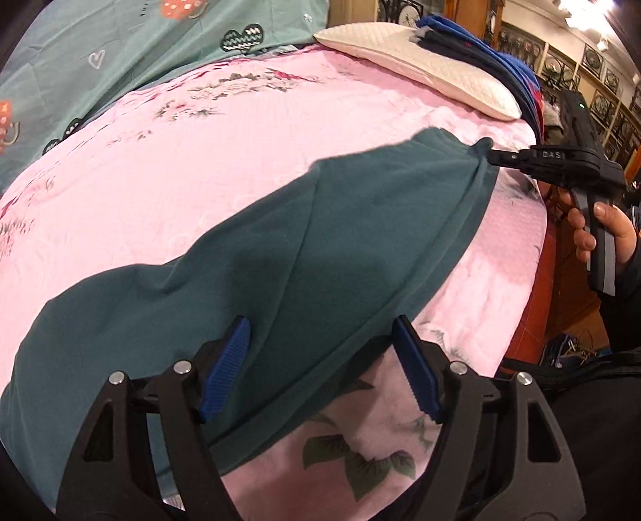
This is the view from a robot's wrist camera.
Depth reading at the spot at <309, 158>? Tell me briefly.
9.5 inches or so.

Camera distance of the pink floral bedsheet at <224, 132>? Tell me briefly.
About 10.9 inches.

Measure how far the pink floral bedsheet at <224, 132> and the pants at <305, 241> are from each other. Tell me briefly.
It comes to 8.7 inches.

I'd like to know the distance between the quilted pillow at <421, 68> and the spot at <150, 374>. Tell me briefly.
Roughly 28.2 inches in a straight line.

